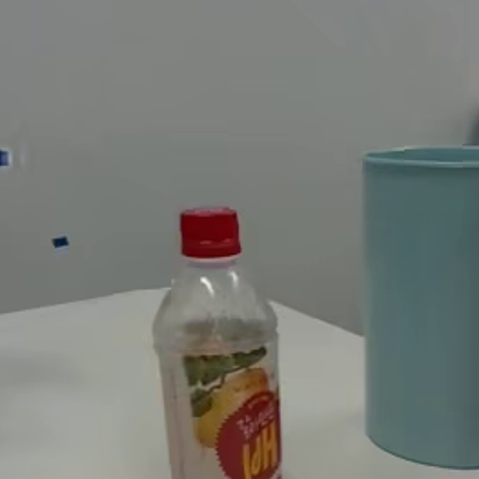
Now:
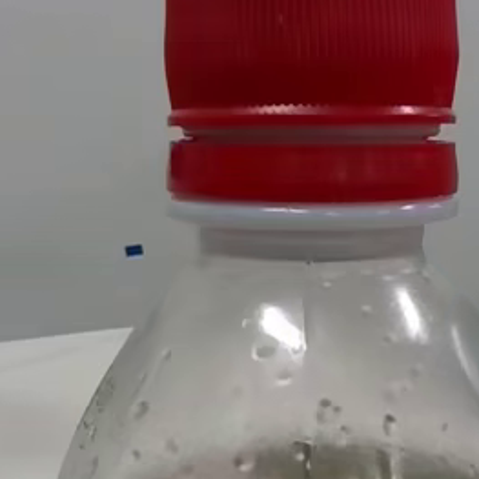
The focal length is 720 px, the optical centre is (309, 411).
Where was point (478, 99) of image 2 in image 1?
[344, 99]
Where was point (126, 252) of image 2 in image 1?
[54, 244]
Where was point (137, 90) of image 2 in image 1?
[55, 105]
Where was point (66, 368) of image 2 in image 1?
[36, 331]
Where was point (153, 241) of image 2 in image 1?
[77, 232]
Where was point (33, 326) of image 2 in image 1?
out of view
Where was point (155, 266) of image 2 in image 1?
[80, 254]
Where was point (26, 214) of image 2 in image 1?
out of view
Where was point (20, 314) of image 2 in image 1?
out of view
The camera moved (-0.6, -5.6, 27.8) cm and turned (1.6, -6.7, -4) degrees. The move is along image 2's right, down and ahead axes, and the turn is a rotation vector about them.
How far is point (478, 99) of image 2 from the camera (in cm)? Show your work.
In image 1: (344, 99)
Lens distortion: small
Corrected for the turn = (344, 99) rotated by (-1.6, 6.7, 4) degrees = (449, 124)
Disparity in x = 449 − 478 = -29 px
Pixels from centre = 449 − 309 = 140 px
Depth = (focal length × move right − pixels from centre × move ahead) ÷ disparity = (720 × (-0.6) − 140 × 27.8) ÷ (-29) = (-432 − 3892) ÷ (-29) = -4324 ÷ (-29) = 149.1 cm
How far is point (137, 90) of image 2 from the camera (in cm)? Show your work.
In image 1: (55, 105)
Lens distortion: small
Corrected for the turn = (55, 105) rotated by (-1.6, 6.7, 4) degrees = (169, 124)
Disparity in y = 124 − 90 = 34 px
Pixels from centre = 124 − 411 = -287 px
Depth = (focal length × move down − pixels from centre × move ahead) ÷ disparity = (720 × (-5.6) − (-287) × 27.8) ÷ 34 = (-4032 − (-7978.6)) ÷ 34 = 3946.6 ÷ 34 = 116.1 cm
